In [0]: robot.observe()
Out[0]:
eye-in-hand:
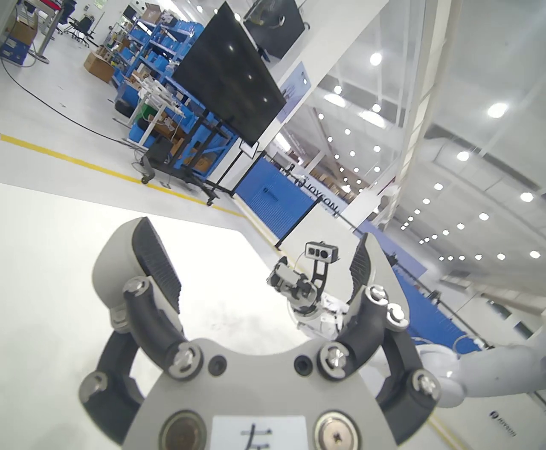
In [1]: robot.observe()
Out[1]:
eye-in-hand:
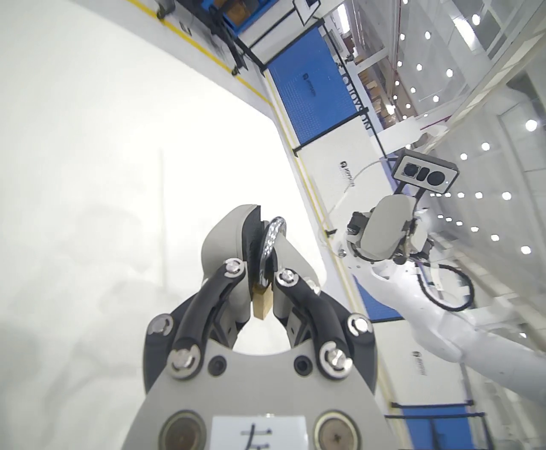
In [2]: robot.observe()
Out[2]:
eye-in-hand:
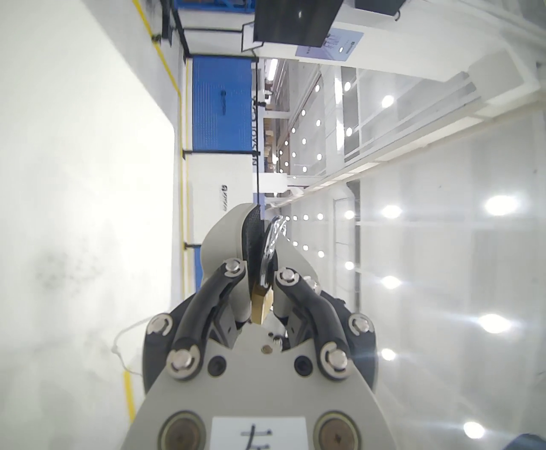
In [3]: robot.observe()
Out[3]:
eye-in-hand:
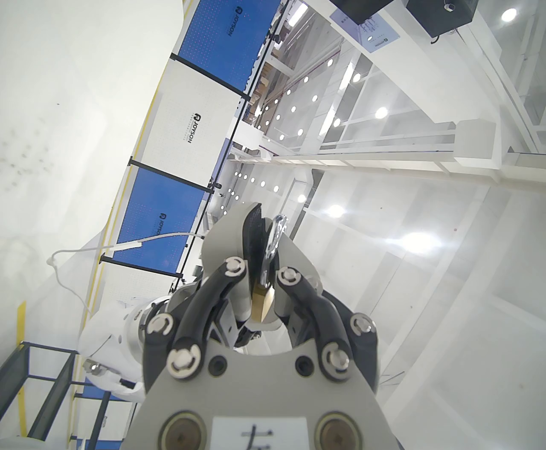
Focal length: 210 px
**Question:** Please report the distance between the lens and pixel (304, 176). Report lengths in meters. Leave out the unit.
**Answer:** 9.89

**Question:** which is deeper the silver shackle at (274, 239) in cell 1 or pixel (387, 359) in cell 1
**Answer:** pixel (387, 359) in cell 1

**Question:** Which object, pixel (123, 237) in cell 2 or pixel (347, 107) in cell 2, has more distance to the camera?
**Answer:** pixel (347, 107) in cell 2

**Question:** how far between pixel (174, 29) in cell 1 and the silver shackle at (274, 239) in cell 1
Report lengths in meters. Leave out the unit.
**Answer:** 2.39

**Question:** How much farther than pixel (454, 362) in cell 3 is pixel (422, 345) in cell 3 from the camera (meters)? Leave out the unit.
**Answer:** 0.89

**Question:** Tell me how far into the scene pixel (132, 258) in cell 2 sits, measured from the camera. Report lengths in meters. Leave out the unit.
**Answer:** 0.41

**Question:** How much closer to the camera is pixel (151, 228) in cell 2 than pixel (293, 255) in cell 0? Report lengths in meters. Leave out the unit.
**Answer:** 3.07

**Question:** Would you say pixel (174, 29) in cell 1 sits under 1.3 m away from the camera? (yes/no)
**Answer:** no

